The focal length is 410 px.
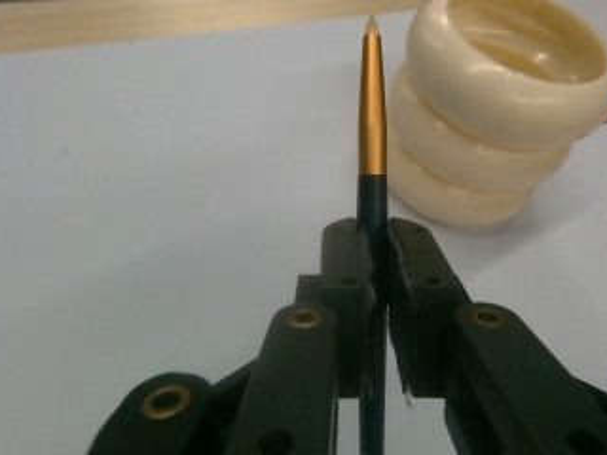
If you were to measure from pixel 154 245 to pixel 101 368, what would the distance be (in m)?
0.061

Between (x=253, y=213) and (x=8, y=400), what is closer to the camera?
(x=8, y=400)

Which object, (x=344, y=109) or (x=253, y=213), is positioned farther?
(x=344, y=109)

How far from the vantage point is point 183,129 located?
25.5cm

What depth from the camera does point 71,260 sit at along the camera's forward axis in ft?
0.666

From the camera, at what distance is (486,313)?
0.070 meters

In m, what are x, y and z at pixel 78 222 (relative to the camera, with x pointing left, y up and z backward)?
(0.112, 0.002, -0.214)

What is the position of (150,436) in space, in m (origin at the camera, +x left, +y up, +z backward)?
(0.018, -0.025, -0.051)

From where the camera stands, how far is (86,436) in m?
0.164

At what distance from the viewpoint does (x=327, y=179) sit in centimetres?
24.7

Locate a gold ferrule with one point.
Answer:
(370, 122)

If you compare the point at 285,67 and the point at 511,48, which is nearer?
the point at 511,48

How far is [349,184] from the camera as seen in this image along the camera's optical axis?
0.246 m

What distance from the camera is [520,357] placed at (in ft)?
0.191

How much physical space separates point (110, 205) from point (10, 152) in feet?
0.215

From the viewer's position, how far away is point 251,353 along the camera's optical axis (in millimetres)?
187

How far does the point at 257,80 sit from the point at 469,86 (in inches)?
6.42

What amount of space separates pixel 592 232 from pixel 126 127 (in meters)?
0.295
